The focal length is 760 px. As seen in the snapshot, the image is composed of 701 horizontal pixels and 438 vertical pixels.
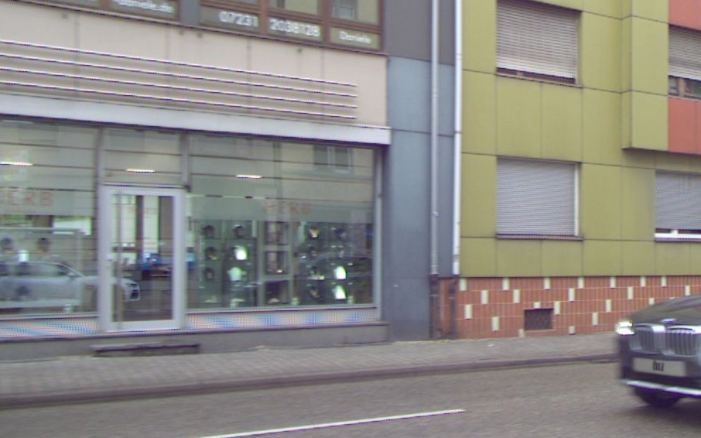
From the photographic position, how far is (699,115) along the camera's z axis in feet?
53.7

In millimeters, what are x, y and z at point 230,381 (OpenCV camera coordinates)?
(-1462, 1955, 9709)

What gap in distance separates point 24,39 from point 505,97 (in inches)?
323

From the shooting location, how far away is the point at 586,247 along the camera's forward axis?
1532cm

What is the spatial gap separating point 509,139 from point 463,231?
80.7 inches

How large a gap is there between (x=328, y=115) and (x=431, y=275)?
3.28 m

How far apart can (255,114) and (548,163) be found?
611 centimetres

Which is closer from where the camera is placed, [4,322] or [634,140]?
[4,322]

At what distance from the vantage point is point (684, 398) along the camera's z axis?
7.42 metres

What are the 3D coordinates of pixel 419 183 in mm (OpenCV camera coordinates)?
(1275, -632, 13822)

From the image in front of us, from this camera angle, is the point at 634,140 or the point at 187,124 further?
the point at 634,140

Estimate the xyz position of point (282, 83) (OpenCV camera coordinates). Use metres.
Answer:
(-1.08, -2.13, 12.89)

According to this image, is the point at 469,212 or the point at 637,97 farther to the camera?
the point at 637,97

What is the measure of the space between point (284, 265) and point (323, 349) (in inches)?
97.8

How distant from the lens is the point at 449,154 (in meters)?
14.1

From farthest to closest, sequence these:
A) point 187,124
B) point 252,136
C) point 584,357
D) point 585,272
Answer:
point 585,272 → point 252,136 → point 187,124 → point 584,357

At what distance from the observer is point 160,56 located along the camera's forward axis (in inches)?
479

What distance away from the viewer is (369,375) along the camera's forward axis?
10.3 meters

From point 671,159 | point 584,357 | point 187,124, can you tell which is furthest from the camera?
point 671,159

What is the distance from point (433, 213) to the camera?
1388cm

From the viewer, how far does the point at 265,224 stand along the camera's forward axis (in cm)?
1369

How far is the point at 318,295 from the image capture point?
13.5 m

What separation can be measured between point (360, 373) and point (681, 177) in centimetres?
1016
